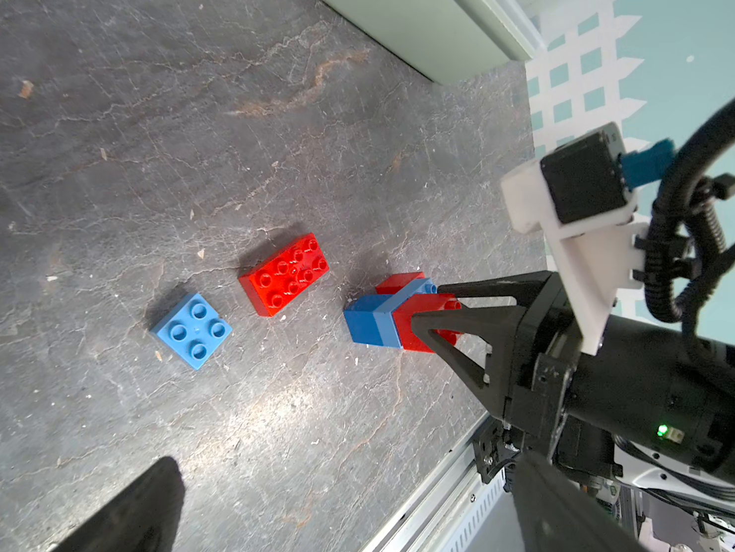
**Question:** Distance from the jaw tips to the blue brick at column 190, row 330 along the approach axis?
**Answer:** 4.1in

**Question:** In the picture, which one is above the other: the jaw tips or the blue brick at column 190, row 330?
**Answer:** the blue brick at column 190, row 330

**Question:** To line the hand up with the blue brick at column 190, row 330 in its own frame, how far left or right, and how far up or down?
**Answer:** left: 3.6in / down: 0.8in

